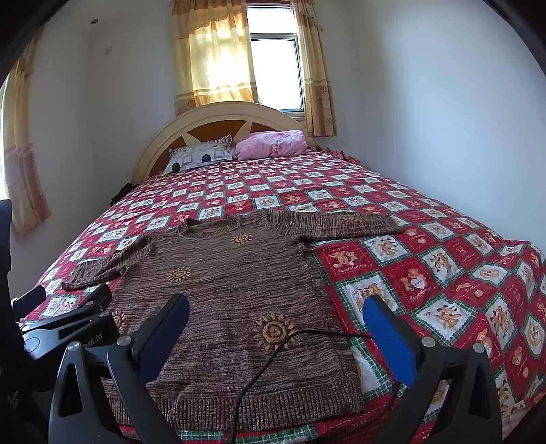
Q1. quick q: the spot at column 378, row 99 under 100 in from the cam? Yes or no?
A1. yes

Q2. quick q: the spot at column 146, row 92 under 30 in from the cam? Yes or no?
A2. no

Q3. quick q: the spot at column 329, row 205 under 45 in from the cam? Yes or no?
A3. yes

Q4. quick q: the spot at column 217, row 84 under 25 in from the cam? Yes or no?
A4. no

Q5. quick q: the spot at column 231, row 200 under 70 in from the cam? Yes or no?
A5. yes

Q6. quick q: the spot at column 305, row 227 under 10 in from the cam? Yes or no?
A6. no

